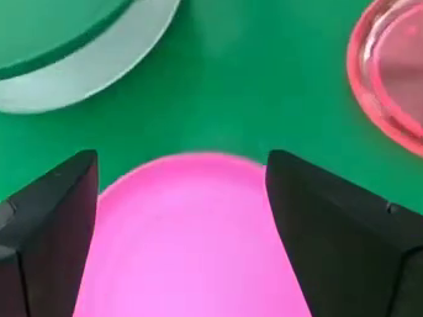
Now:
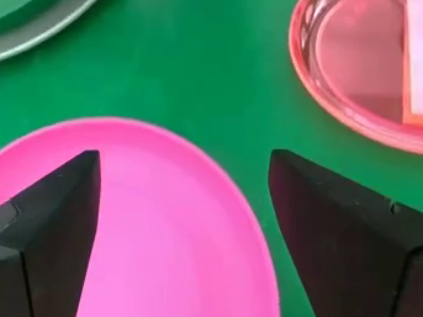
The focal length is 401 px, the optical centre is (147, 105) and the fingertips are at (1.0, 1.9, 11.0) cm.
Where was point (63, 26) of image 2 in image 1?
[135, 65]
